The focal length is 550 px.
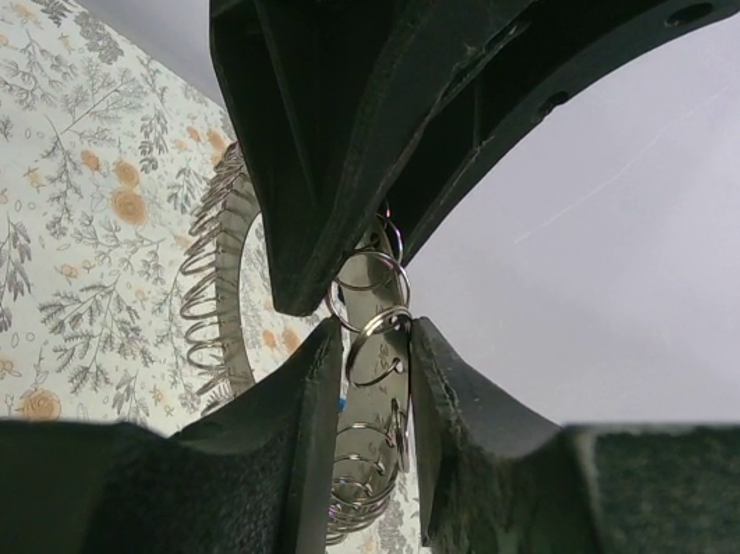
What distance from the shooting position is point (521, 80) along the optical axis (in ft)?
0.387

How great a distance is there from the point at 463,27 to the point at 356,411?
0.105 m

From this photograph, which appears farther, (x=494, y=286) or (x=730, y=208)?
(x=494, y=286)

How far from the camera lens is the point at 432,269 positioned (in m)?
0.922

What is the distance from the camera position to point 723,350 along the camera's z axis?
0.636 metres

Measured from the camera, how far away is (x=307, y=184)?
0.134 metres

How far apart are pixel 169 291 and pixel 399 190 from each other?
0.449 metres

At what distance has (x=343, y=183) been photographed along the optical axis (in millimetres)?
123

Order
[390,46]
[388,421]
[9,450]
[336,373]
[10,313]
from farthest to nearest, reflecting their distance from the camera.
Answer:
[10,313] > [388,421] > [336,373] > [390,46] > [9,450]

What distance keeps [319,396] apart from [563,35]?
0.087 metres

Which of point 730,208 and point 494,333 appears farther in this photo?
point 494,333

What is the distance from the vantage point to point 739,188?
0.682 meters

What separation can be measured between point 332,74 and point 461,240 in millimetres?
798

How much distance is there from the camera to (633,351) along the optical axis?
0.694 metres

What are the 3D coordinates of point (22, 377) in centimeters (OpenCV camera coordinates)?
(-24.9, 7.2, 39.4)

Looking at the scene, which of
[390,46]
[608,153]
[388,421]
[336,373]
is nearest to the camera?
[390,46]

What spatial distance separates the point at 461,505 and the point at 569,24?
9.4cm

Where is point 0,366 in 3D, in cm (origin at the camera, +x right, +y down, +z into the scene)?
(-25.8, 6.3, 38.4)

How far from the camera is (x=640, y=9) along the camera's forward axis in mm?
98

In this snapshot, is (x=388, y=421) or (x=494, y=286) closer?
(x=388, y=421)

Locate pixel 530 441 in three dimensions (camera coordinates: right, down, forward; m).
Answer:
(0.021, 0.021, 0.070)

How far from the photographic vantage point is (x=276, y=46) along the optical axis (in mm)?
121

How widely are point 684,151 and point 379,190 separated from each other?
767 mm
